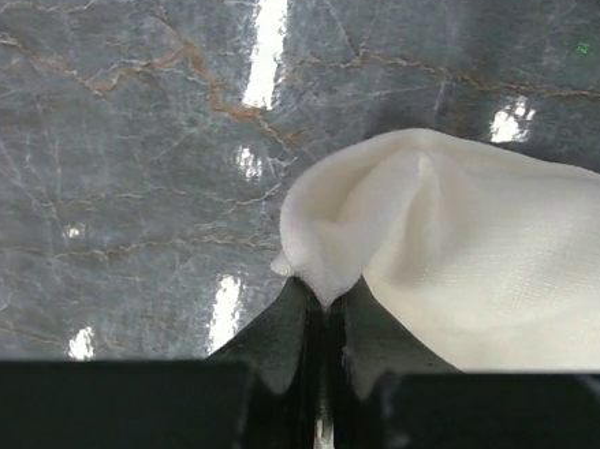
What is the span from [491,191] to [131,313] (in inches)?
6.02

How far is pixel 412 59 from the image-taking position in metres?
0.15

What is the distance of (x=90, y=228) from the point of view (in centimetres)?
21.1

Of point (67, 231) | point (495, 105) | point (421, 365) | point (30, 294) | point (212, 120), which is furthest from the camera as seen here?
point (30, 294)

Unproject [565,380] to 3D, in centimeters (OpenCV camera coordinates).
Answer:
(1.7, 1.0, 3.4)

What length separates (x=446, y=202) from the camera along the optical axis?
16.0 centimetres

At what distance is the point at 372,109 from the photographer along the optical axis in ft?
0.52

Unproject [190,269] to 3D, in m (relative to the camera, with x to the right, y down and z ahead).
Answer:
(-0.041, 0.017, 0.209)

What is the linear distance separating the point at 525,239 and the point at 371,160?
5.5 cm

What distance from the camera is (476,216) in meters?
0.16

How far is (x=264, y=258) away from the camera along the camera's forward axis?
0.20 metres

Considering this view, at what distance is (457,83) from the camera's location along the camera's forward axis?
14.8 centimetres

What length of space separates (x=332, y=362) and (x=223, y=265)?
112 millimetres

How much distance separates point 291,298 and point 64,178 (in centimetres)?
12.7

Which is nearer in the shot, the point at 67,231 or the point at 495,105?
the point at 495,105

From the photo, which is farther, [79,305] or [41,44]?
[79,305]

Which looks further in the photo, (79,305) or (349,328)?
(79,305)

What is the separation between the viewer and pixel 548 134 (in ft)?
0.49

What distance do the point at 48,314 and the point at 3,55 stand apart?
0.375 ft

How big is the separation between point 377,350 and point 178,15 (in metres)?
0.12

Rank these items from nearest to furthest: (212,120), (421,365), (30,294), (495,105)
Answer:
(421,365), (495,105), (212,120), (30,294)

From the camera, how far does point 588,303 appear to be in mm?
171

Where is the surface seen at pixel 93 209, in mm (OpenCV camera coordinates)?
(-77, -6, 205)
